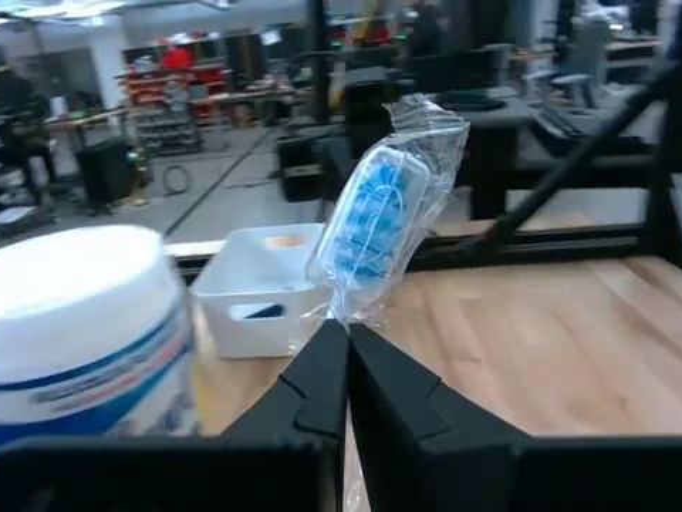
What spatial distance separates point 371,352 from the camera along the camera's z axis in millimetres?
88

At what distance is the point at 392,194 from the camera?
12.1 cm

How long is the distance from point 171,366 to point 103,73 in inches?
211.51

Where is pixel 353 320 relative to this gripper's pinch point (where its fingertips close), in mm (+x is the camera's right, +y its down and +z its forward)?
(2, -4, 5)

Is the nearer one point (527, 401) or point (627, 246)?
point (527, 401)

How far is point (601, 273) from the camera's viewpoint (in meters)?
0.586

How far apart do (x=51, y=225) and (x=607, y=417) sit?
4285mm

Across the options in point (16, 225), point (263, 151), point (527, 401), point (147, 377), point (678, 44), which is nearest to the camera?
point (147, 377)

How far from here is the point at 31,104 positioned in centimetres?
352.8

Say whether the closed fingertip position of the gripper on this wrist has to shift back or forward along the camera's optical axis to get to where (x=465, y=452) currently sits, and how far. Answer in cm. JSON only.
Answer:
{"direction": "back", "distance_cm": 6.3}

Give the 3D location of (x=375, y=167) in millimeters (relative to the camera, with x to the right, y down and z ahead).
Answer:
(9, -24, 124)

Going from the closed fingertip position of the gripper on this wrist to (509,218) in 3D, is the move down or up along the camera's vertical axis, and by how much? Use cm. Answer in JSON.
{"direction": "up", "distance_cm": 7.0}

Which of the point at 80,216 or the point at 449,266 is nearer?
the point at 449,266

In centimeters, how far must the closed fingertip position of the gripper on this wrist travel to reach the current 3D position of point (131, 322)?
11.6

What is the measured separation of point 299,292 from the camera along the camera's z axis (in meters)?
0.442

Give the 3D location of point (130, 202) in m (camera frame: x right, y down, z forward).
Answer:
(-1.947, -0.492, 4.097)

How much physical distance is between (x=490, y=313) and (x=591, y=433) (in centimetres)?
18.0

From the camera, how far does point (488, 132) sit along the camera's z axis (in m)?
0.852

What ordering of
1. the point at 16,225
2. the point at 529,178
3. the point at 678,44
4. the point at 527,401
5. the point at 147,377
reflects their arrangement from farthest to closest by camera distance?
the point at 16,225, the point at 529,178, the point at 678,44, the point at 527,401, the point at 147,377

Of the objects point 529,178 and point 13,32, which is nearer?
point 529,178

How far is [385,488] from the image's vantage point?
0.074 m

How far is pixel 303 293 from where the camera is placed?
0.442 meters

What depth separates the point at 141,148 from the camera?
4566mm

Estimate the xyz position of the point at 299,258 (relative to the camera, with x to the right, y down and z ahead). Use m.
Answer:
(-0.057, 0.003, 0.616)

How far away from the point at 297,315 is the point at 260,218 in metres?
3.118

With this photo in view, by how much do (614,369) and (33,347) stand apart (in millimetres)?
450

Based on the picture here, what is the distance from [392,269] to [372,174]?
2.6 centimetres
